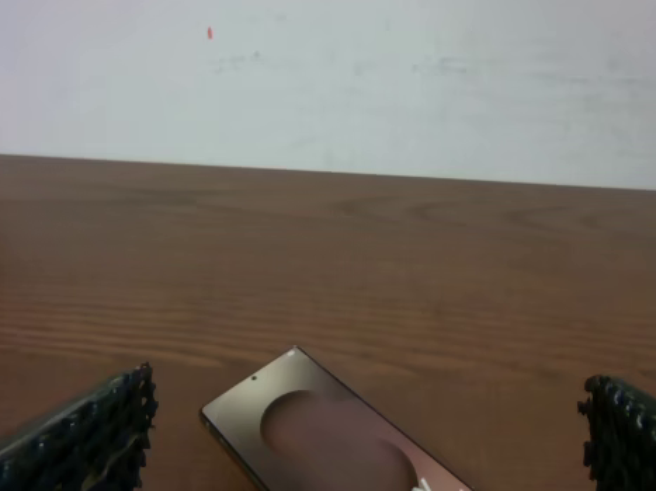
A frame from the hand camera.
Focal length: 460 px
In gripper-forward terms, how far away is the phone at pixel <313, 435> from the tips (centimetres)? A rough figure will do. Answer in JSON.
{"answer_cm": 12}
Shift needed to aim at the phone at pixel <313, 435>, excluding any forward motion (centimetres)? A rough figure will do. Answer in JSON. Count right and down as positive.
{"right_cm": -4, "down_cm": 15}
